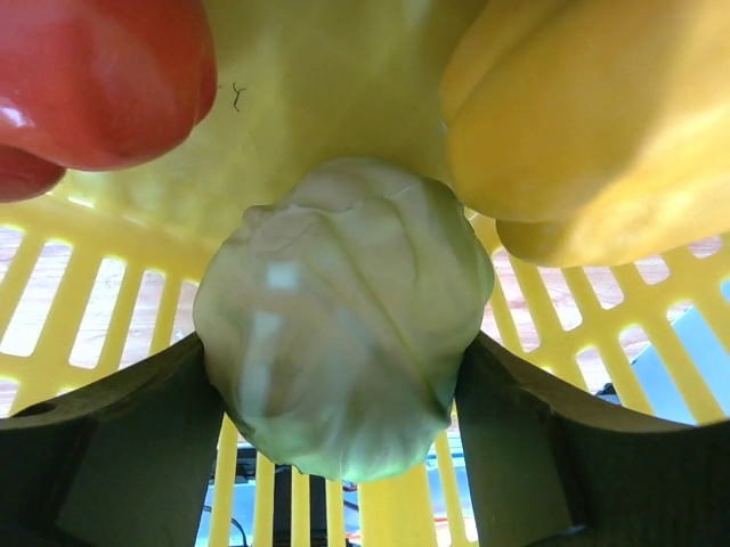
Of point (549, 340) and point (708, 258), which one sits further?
point (549, 340)

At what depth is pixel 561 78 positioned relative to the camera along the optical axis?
7.8 cm

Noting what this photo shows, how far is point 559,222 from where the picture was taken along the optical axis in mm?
96

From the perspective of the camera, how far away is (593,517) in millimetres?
61

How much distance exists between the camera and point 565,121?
80 mm

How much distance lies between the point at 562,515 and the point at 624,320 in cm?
8.1

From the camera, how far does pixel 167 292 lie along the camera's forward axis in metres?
0.17

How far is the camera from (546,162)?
8.5cm

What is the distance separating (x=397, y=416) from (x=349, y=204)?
5.4 centimetres

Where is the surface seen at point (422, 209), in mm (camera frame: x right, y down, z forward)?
(15, -16, 112)

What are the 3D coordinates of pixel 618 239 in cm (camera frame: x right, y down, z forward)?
(5.7, -0.7, 9.8)

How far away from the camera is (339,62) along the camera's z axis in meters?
0.13

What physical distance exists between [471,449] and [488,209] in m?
0.06

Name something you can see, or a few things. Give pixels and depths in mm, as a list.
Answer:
- pale green cabbage (342, 331): 103 mm
- yellow bell pepper (593, 114): 76 mm
- red tomato (91, 68): 70 mm

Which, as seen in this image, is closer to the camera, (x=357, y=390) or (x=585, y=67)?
(x=585, y=67)

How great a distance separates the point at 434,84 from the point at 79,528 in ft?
0.44

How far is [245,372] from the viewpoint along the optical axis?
0.342ft

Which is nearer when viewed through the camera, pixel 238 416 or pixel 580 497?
pixel 580 497
